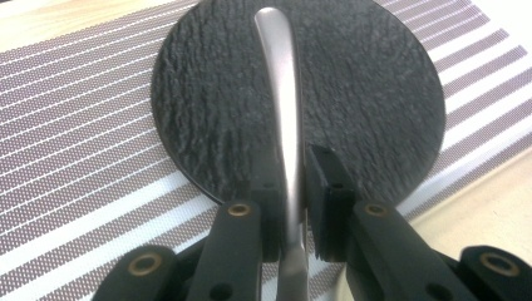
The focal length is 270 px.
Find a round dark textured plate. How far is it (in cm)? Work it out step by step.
Pixel: (374, 114)
Endpoints: (152, 101), (442, 101)
Apparent size = 442 − 152 = 290 px
Physical size ≈ 20.5 cm
Distance = focal length × physical size / apparent size = 270 × 20.5 / 290 = 19.1 cm
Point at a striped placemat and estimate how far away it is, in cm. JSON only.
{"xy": [98, 198], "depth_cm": 17.5}
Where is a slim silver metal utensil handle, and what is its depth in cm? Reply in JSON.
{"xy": [276, 34], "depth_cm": 11.1}
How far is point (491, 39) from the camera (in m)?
0.250
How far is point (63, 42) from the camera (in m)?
0.216
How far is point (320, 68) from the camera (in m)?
0.212
